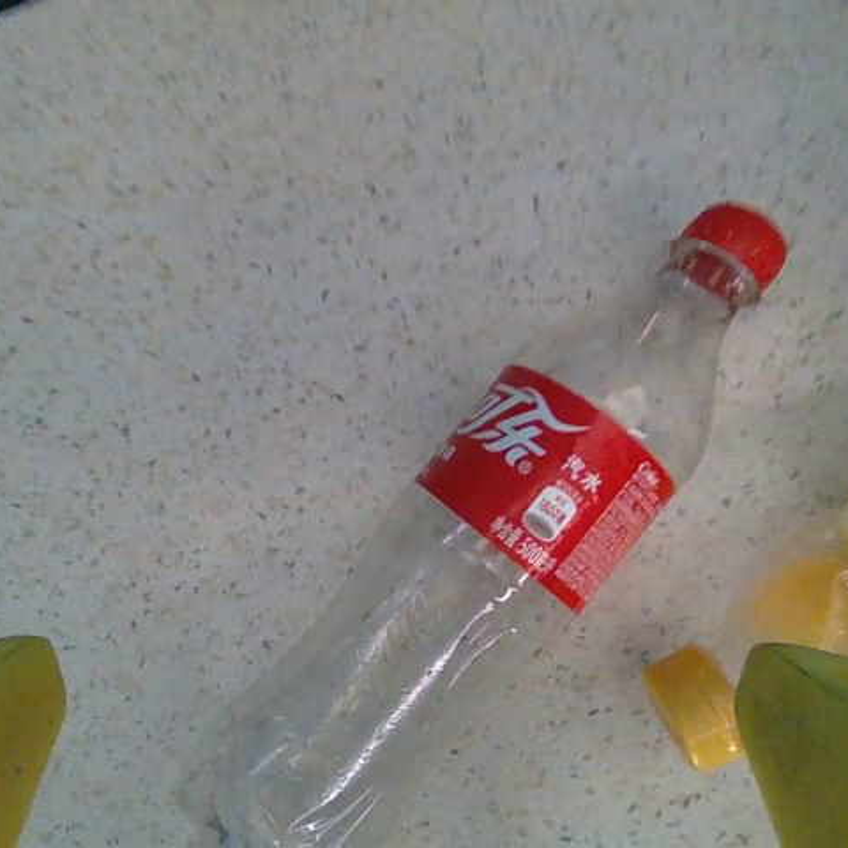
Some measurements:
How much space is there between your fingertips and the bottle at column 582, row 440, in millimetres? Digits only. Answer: 103
